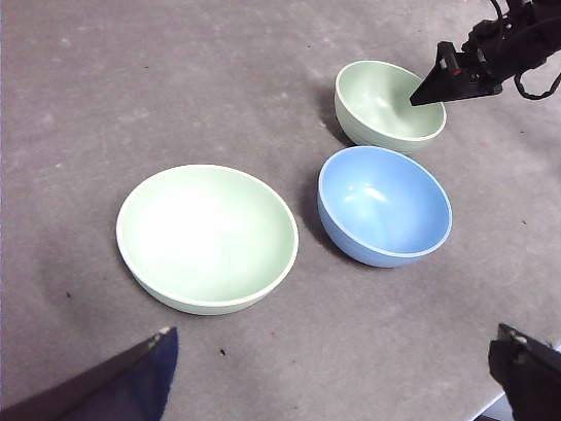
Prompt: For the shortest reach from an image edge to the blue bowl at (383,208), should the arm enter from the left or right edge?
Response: Right

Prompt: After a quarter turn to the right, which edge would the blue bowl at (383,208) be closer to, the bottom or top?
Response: Bottom

